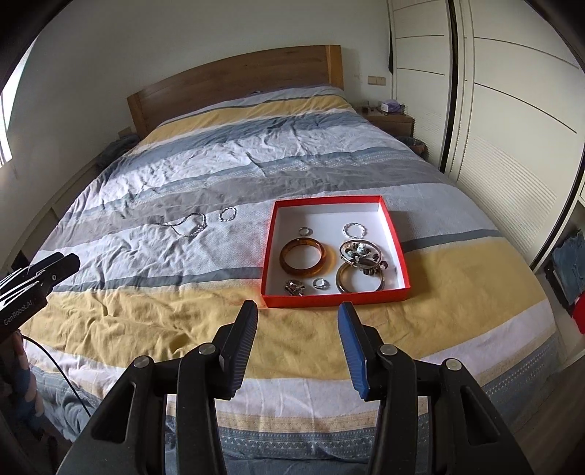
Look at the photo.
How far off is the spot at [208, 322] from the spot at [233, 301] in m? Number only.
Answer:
0.049
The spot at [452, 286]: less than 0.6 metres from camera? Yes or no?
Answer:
Yes.
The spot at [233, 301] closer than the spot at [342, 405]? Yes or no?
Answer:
No.
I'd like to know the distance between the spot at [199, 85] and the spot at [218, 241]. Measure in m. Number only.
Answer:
1.704
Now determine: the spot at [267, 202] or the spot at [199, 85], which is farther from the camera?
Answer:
spot at [199, 85]
